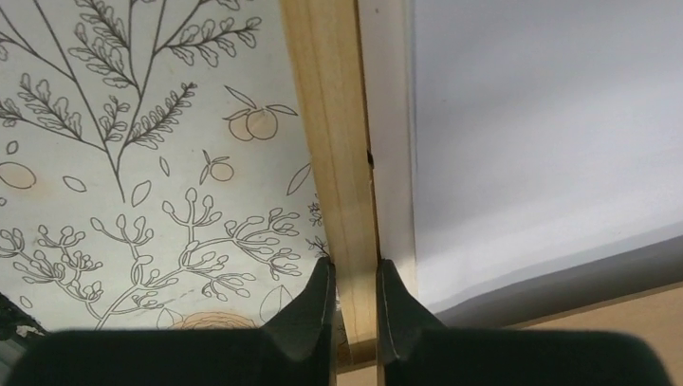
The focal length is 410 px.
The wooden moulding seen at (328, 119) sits 0.105 m from the camera.
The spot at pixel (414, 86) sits 0.114 m from the camera.
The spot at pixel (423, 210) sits 0.142 m from the camera.
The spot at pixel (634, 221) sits 0.159 m from the camera.
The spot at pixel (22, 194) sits 0.123 m from the camera.
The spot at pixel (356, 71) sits 0.098 m from the camera.
